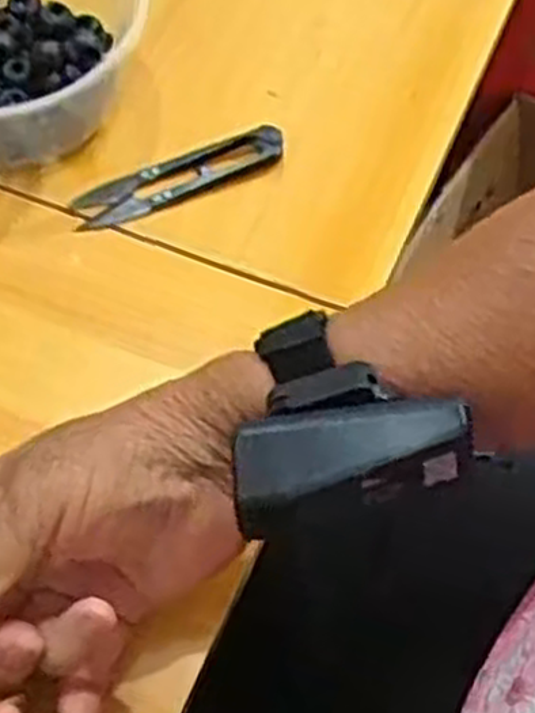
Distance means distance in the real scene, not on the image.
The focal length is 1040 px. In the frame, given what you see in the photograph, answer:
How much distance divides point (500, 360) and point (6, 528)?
16.1cm

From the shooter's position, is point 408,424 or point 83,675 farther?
point 83,675

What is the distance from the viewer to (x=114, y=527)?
0.329 m

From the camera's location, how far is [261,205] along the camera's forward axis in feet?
1.578

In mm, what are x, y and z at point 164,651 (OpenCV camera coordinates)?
(-38, 109, 376)

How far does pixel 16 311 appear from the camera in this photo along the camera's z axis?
45.3 cm

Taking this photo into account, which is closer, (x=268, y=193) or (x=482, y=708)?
(x=482, y=708)

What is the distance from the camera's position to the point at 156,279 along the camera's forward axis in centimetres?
46.2

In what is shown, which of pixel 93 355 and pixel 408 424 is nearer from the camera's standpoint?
pixel 408 424

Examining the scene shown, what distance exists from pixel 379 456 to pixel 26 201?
0.262 m

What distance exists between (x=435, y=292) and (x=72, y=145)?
23.9 cm

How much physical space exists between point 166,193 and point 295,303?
81 mm

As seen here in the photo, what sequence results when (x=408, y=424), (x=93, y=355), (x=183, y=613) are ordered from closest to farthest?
(x=408, y=424), (x=183, y=613), (x=93, y=355)

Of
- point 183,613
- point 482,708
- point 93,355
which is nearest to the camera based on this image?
point 482,708

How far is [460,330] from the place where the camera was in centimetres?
31.1

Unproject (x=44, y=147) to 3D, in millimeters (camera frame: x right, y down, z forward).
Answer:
(-104, -96, 495)

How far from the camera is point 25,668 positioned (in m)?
0.337

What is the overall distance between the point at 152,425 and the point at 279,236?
0.543 ft

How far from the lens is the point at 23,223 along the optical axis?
1.563ft

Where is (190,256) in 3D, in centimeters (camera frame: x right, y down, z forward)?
(-3.4, -4.4, 47.0)

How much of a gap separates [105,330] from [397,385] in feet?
0.565

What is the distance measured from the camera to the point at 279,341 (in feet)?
1.107

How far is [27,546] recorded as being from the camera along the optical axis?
0.321 m
